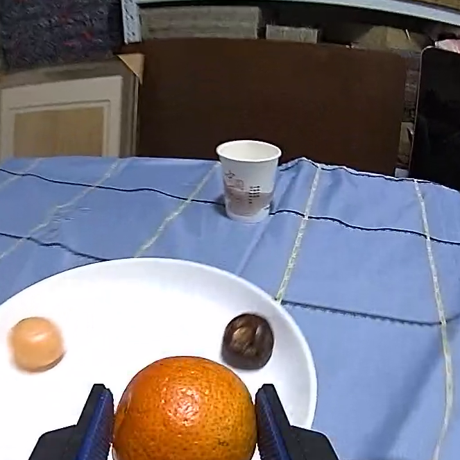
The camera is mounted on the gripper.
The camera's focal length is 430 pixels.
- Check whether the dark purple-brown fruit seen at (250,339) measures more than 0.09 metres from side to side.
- no
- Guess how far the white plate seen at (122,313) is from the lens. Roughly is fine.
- roughly 0.36 metres
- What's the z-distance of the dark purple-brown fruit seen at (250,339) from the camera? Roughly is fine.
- roughly 0.30 metres
